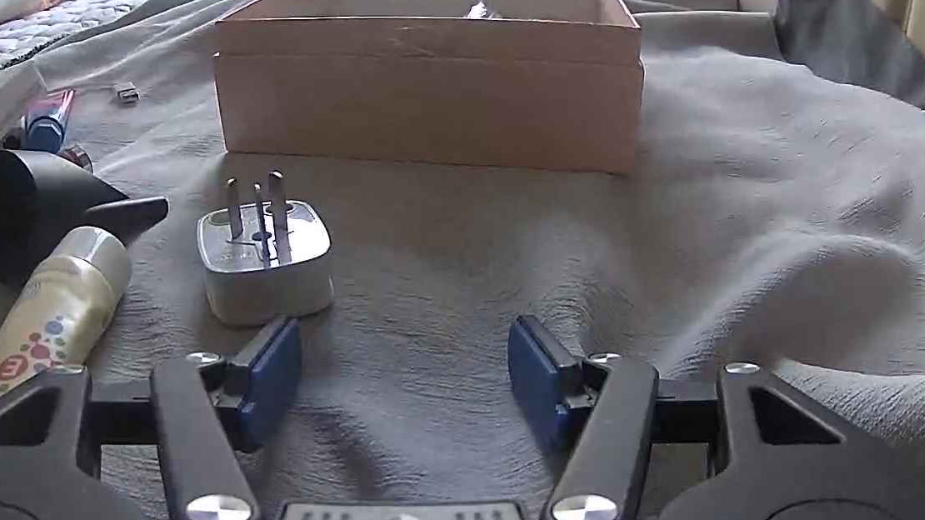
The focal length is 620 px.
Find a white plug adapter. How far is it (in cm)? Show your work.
Location: (267, 267)
Edge pixels: (201, 260), (329, 237)
Size in pixels = sqrt((329 - 201)**2 + (260 - 237)**2) = 130 px
Real size ~ 4.0 cm
Distance from the camera = focal length * real size / size in pixels = 620 * 4.0 / 130 = 19.1 cm
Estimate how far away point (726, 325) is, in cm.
14.8
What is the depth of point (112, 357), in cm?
16.5
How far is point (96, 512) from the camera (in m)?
0.052
